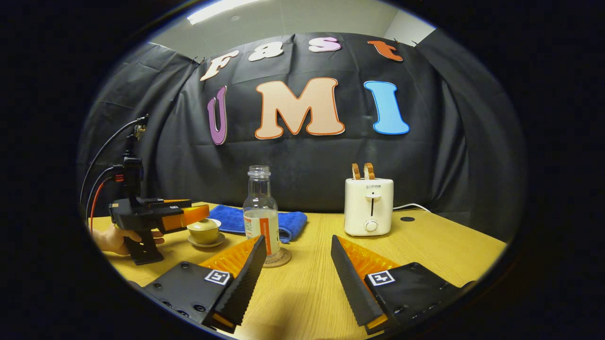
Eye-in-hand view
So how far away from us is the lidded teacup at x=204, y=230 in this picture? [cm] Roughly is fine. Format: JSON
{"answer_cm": 27}

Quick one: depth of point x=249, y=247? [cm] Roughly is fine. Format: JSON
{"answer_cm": 11}

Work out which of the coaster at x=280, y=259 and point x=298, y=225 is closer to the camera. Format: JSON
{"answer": "coaster at x=280, y=259"}

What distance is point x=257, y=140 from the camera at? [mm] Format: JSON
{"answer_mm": 678}

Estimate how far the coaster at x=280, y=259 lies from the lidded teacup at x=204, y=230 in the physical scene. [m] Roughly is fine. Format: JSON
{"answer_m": 0.19}

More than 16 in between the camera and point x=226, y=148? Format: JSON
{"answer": true}

